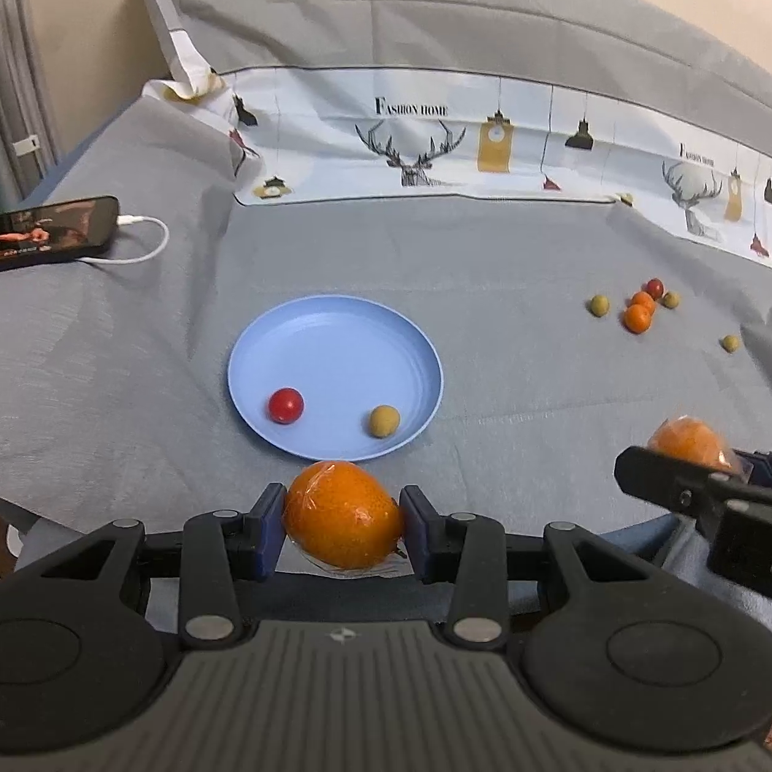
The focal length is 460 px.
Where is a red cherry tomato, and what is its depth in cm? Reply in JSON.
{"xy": [286, 406], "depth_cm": 39.5}
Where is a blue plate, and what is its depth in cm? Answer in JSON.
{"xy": [335, 319], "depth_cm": 48.6}
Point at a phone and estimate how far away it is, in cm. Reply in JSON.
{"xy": [35, 236], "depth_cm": 30.2}
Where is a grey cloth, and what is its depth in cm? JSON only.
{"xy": [482, 270], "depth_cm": 57.5}
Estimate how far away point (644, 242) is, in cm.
63.3
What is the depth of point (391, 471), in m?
0.390
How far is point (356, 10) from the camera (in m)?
0.547
